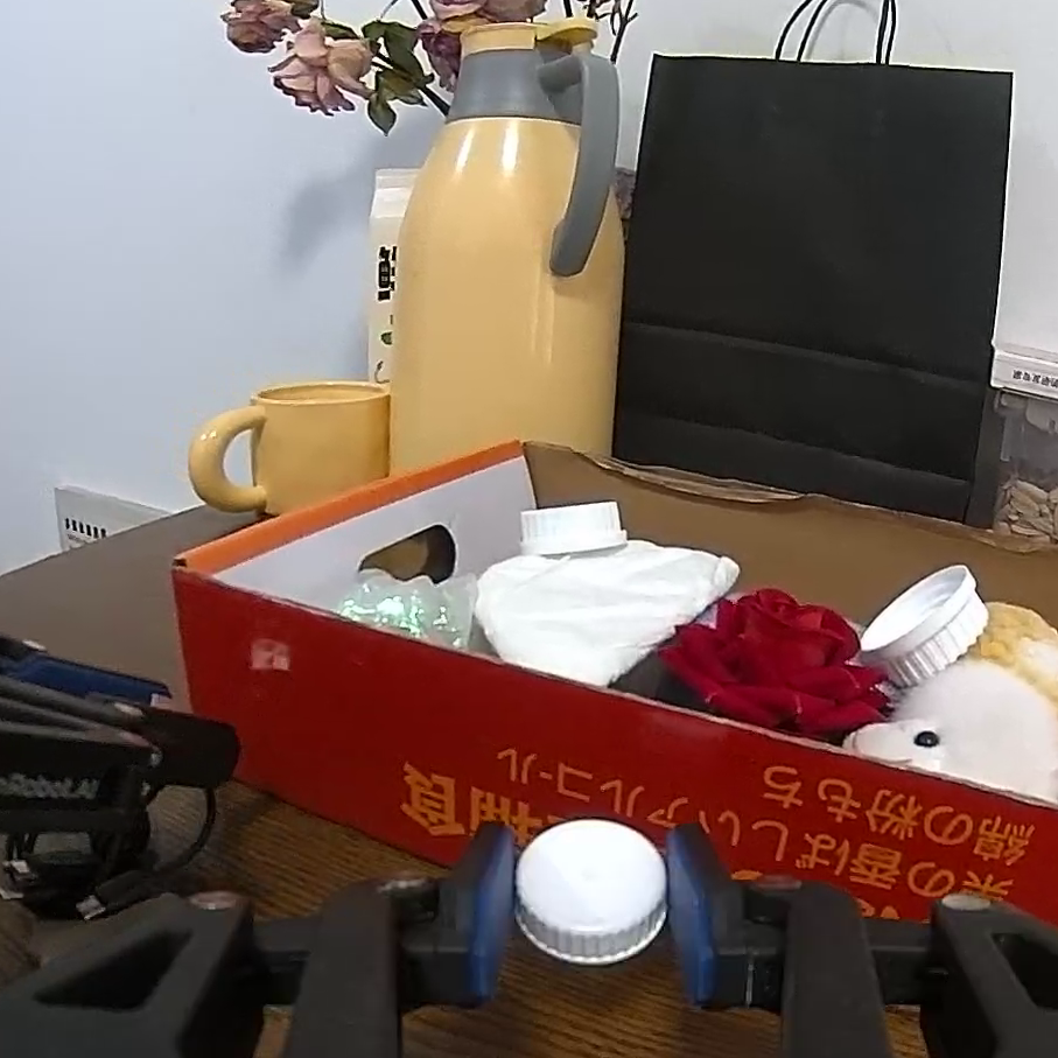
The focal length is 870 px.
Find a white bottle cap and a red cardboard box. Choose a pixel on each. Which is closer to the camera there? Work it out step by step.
White bottle cap: at (591, 526), depth ≈ 32.0 cm
Red cardboard box: at (411, 742), depth ≈ 21.8 cm
Depths: 21.8 < 32.0
Closer: red cardboard box
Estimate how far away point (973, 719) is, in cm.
21.0
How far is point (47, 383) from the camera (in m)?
1.10
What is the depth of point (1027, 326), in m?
0.55
